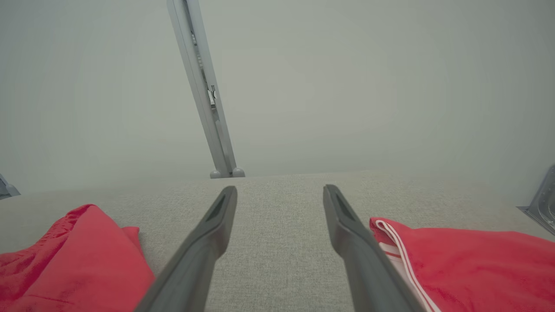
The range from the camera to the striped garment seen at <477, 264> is 181 mm.
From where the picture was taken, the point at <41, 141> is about 732 mm away.
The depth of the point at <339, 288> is 193 mm.
